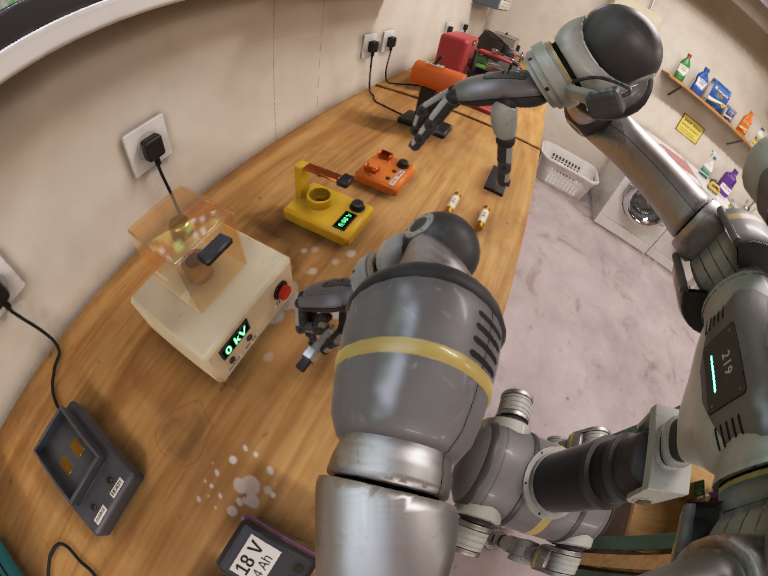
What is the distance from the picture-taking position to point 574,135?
2387 mm

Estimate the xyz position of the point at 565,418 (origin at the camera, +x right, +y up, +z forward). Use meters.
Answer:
(0.888, -0.639, 1.349)

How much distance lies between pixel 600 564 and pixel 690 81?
328.2 centimetres

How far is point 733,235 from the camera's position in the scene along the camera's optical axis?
23.1 cm

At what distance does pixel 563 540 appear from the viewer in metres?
0.60

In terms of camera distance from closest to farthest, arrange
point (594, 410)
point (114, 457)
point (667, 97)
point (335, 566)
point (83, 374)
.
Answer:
point (335, 566) → point (114, 457) → point (83, 374) → point (594, 410) → point (667, 97)

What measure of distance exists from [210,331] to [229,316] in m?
0.03

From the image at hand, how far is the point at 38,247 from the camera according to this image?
286 millimetres

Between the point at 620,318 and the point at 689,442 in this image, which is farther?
the point at 620,318

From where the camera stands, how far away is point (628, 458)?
399 millimetres

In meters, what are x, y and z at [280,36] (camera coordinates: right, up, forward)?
(-0.224, 0.545, 0.540)

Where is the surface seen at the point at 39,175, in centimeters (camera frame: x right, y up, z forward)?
(-46.8, 15.3, 24.7)

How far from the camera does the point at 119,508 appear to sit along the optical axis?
0.25 metres

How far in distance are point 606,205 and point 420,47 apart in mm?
1942

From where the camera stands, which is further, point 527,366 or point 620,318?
point 620,318

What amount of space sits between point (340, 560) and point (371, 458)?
0.179 feet

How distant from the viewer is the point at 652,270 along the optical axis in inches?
85.14

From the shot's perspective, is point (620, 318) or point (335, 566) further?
point (620, 318)

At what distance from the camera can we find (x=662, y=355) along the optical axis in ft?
5.44

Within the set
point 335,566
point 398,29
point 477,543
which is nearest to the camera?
point 335,566

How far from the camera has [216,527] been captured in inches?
11.22

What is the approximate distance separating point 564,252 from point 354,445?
7.530 feet

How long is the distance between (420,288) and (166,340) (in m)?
0.42
